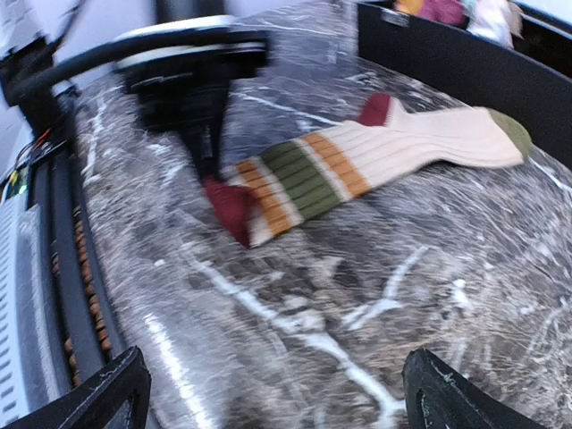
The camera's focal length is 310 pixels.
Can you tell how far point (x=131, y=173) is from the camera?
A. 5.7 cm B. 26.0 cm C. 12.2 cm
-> B
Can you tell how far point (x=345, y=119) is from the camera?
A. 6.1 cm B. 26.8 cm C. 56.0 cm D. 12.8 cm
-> B
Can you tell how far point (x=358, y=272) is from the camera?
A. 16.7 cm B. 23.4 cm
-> A
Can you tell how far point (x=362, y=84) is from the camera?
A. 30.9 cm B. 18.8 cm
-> A
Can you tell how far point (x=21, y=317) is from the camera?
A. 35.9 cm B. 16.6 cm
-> B
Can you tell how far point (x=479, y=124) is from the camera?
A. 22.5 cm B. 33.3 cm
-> A
